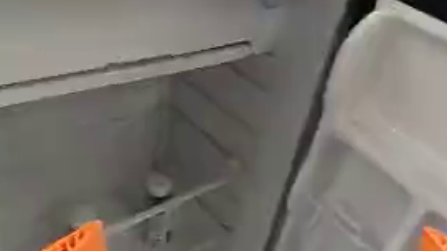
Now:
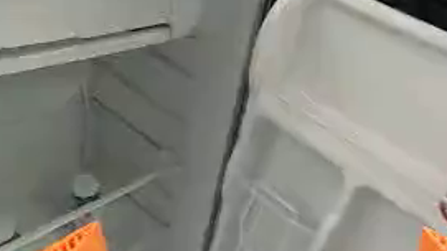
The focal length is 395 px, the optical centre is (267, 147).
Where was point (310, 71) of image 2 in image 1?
[384, 94]
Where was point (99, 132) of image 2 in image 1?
[174, 137]
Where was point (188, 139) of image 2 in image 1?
[257, 150]
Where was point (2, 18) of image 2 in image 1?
[112, 38]
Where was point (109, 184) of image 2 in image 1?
[180, 186]
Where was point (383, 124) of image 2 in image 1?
out of view
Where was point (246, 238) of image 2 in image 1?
out of view
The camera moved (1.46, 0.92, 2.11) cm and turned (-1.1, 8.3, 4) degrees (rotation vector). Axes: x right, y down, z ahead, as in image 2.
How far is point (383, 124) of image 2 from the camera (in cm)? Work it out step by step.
In image 1: out of view, so can't triangulate
Estimated depth ≈ 43.0 cm
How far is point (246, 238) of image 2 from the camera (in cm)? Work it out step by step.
In image 1: out of view, so can't triangulate
Estimated depth ≈ 57.5 cm
